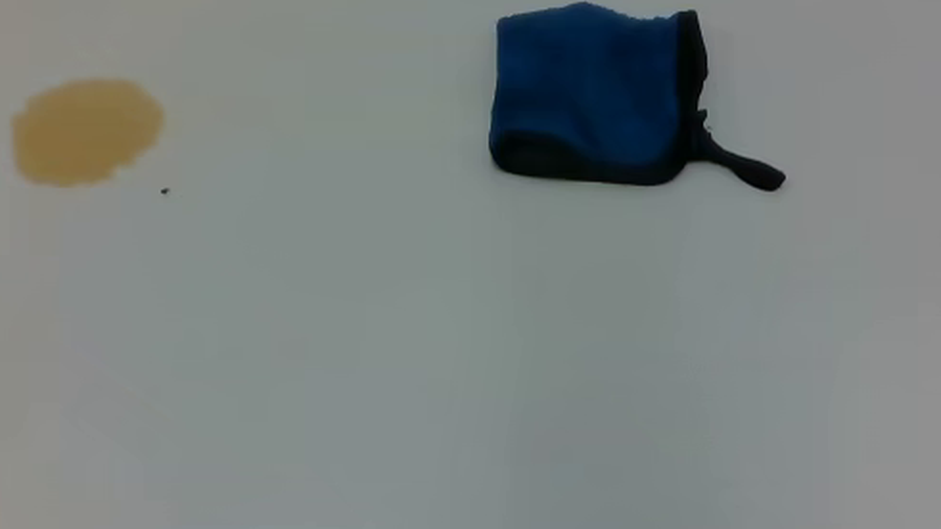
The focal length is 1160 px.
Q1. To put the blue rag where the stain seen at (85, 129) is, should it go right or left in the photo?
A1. Left

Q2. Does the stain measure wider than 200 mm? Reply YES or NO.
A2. NO

